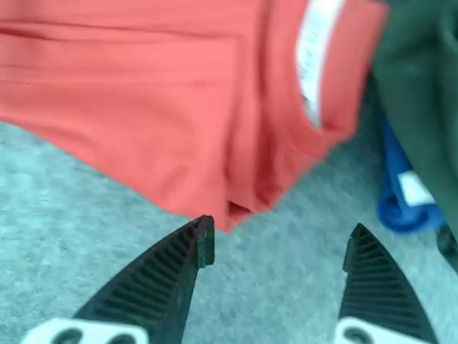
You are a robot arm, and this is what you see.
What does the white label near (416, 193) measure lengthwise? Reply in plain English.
1.6 cm, roughly.
